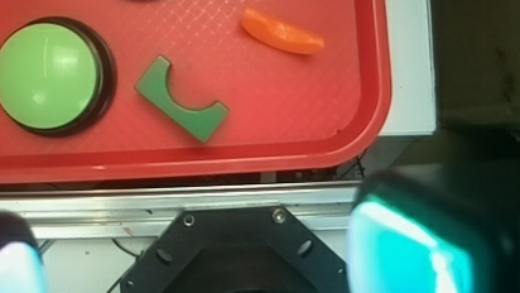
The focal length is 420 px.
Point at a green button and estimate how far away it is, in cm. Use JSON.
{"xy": [46, 76], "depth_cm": 27.6}
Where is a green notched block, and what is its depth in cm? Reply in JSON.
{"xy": [181, 101], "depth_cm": 30.9}
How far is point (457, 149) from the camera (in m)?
0.312
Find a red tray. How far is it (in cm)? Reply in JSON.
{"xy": [121, 164], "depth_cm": 29.5}
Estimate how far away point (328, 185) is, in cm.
29.9
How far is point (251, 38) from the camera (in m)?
0.312
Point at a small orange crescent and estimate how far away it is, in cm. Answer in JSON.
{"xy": [283, 32], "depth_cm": 29.0}
